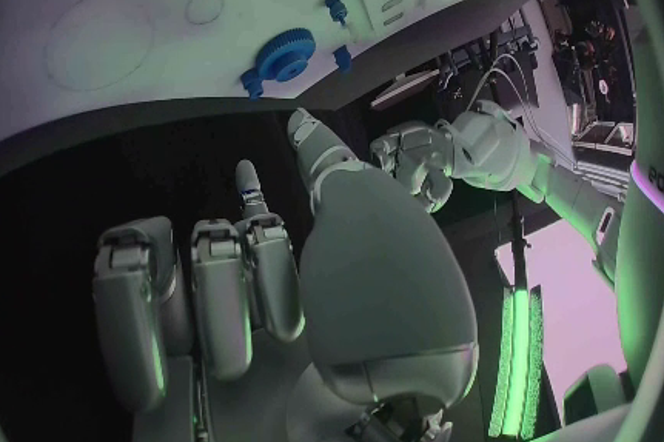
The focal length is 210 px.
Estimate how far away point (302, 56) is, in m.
0.180
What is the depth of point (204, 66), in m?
0.143
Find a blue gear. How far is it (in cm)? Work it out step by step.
Position in the image: (281, 60)
Edges: (262, 79), (309, 32)
Apparent size = sqrt((309 - 262)**2 + (79 - 32)**2) = 66 px
Actual size ~ 5.7 cm
Distance from the camera = focal length * actual size / apparent size = 210 * 5.7 / 66 = 18.1 cm
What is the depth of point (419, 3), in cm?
17.3
